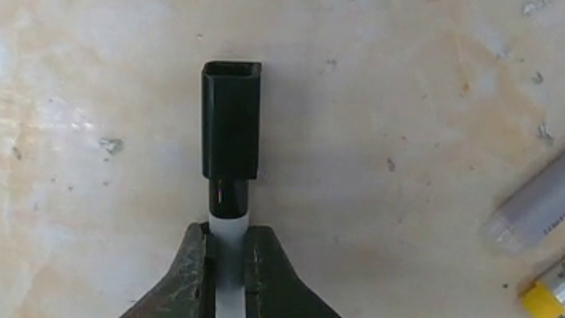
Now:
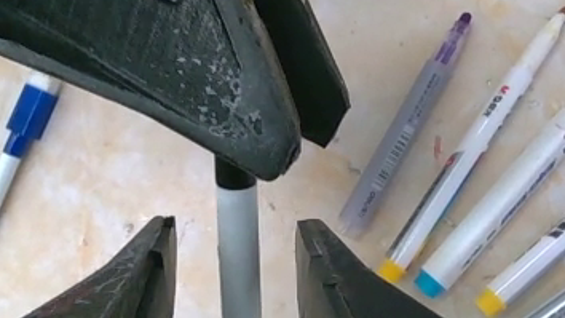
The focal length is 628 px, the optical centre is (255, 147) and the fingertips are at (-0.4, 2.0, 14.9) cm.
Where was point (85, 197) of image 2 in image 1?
[23, 67]
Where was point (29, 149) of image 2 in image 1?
out of view
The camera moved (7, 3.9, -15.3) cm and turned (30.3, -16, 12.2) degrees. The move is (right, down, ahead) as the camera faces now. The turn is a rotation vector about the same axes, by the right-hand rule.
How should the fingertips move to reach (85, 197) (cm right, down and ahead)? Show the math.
Match in image 1: (23, 67)
Lens distortion: small
Without the rotation = (23, 67) rotated by (-30.3, 16, -12.2) degrees = (224, 443)
Shift in y = 443 − 197 = 246 px
Pixels from centre = 443 − 147 = 296 px
Depth = (focal length × move down − pixels from centre × move ahead) ÷ shift = (628 × 3.9 − 296 × (-15.3)) ÷ 246 = (2449.2 − (-4528.8)) ÷ 246 = 6978 ÷ 246 = 28.4 cm
Right of the camera = (x − centre x) × depth ÷ focal length = (85 − 255) × 28.4 ÷ 628 = -7.7 cm
Down from the camera = (y − centre y) × depth ÷ focal length = (197 − 147) × 28.4 ÷ 628 = 2.3 cm
Offset = (right, down, depth) − fingertips = (-7.7, 2.3, 28.4) − (-0.4, 2.0, 14.9) = (-7.3, 0.3, 13.5) cm
Would closing now pinch that exact spot? no
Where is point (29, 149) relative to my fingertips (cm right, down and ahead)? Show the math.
Match in image 1: out of view, so can't triangulate
Depth ≈ 29.3 cm
Right of the camera = (x − centre x) × depth ÷ focal length = (29 − 255) × 29.3 ÷ 628 = -10.5 cm
Down from the camera = (y − centre y) × depth ÷ focal length = (149 − 147) × 29.3 ÷ 628 = 0.1 cm
Offset = (right, down, depth) − fingertips = (-10.5, 0.1, 29.3) − (-0.4, 2.0, 14.9) = (-10.1, -1.9, 14.4) cm
Would closing now pinch that exact spot? no
